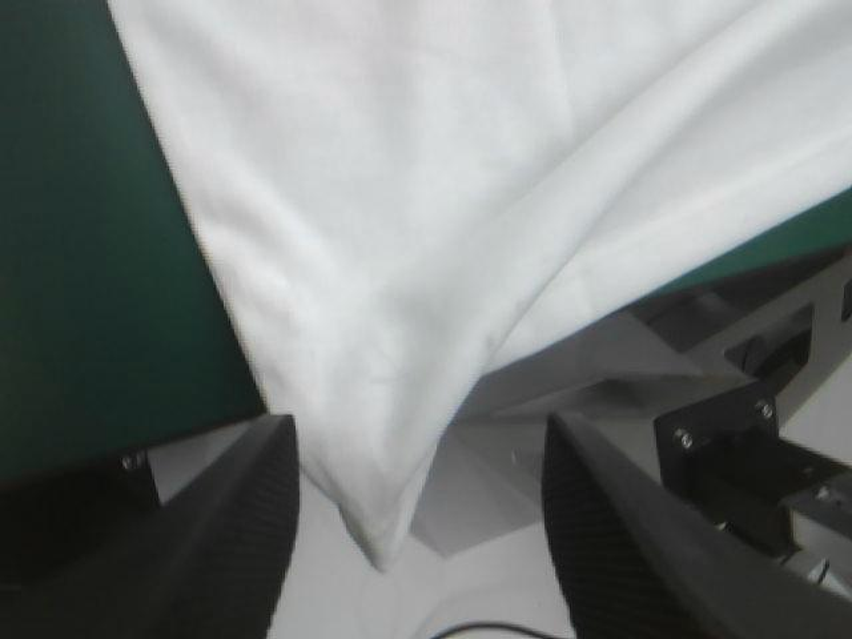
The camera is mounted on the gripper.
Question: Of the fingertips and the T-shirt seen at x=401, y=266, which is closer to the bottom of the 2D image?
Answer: the fingertips

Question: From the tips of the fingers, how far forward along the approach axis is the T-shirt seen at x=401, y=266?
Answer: 0.096 m

